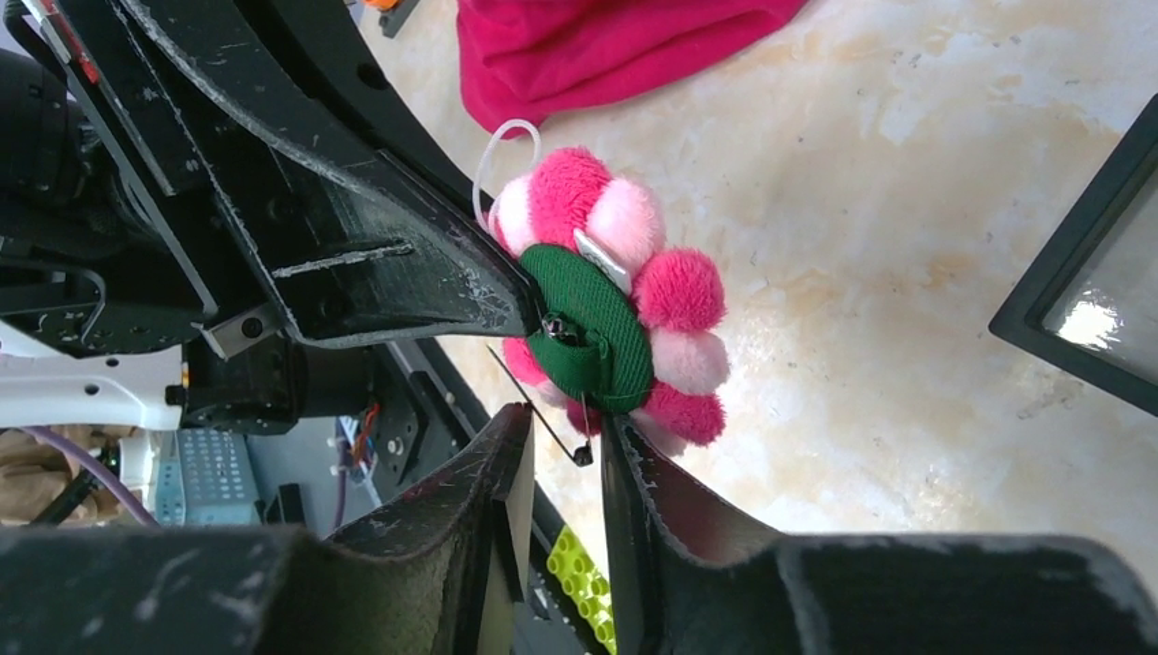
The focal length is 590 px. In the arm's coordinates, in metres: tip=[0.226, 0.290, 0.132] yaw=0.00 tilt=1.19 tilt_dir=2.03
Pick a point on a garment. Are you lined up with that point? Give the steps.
Garment: pixel (556, 55)
Spot straight below the gripper: (563, 413)
Offset right in the image ≈ -0.106 m
Offset up in the image ≈ 0.182 m
Image right, in the arm's axes = (cos(yaw), sin(yaw)) = (cos(0.00), sin(0.00)) = (1.000, 0.000)
Image up, in the arm's axes = (-sin(yaw), cos(yaw)) = (0.000, 1.000)
Move = offset right · image right + offset up · image up = -0.106 · (1.000, 0.000) + 0.182 · (0.000, 1.000) = (-0.106, 0.182) m
Target = tip + move = (0.226, 0.290) + (-0.106, 0.182) = (0.120, 0.472) m
Distance to move = √((-0.106)² + 0.182²) = 0.211 m
Lined up (within 0.02 m)? 0.211 ≥ 0.02, so no
